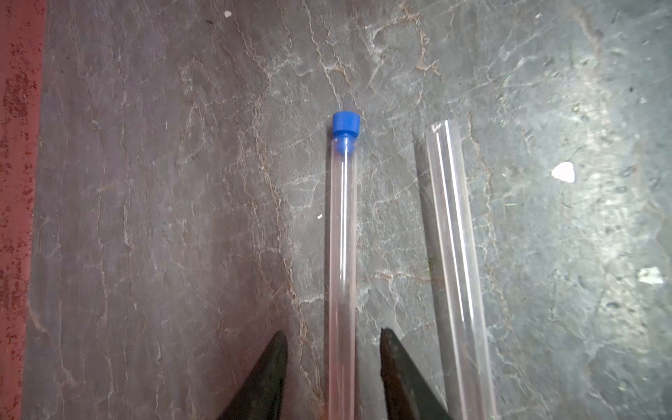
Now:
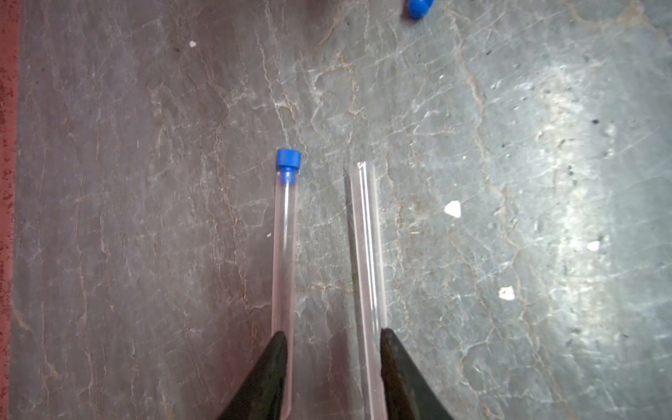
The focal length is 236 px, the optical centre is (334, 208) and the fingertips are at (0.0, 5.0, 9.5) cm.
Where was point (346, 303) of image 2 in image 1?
[421, 294]
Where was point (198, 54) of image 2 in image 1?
[234, 24]
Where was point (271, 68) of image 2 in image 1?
[319, 29]
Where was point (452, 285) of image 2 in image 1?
[568, 267]
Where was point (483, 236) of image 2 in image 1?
[609, 204]
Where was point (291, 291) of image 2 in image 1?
[349, 281]
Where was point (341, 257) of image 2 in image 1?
[413, 238]
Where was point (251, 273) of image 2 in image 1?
[298, 262]
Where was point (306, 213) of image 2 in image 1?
[366, 189]
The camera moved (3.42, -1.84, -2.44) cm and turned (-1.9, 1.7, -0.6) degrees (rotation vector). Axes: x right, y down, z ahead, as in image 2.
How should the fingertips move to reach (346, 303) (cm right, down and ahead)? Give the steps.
In image 1: (421, 294)
Lens distortion: small
Corrected for the turn = (421, 294) rotated by (1.9, -1.7, 0.6) degrees = (411, 285)
Parallax in x = 411 - 346 = 65 px
Pixels from centre = 411 - 334 = 77 px
Depth = (focal length * move right - pixels from centre * move ahead) / parallax = (236 * 3.42 - 77 * (-2.44)) / 65 = (807.12 - (-187.88)) / 65 = 995 / 65 = 15.3 cm
Right of the camera ~ 0.7 cm
Down from the camera ~ 5.8 cm
Offset = (right, down, depth) - fingertips = (0.7, 5.8, 15.3) - (0.0, 5.0, 9.5) = (0.7, 0.8, 5.8) cm
Between the fingers? no
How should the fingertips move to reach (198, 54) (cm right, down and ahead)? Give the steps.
In image 1: (234, 24)
Lens distortion: small
Corrected for the turn = (234, 24) rotated by (1.9, -1.7, 0.6) degrees = (225, 7)
Parallax in y = 7 - 54 = -47 px
Pixels from centre = 7 - 208 = -201 px
Depth = (focal length * move down - pixels from centre * move ahead) / parallax = (236 * (-1.84) - (-201) * (-2.44)) / (-47) = (-434.24 - 490.44) / (-47) = -924.68 / (-47) = 19.7 cm
Right of the camera ~ -11.4 cm
Down from the camera ~ -12.1 cm
Offset = (right, down, depth) - fingertips = (-11.4, -12.1, 19.7) - (0.0, 5.0, 9.5) = (-11.4, -17.1, 10.2) cm
Between the fingers? no
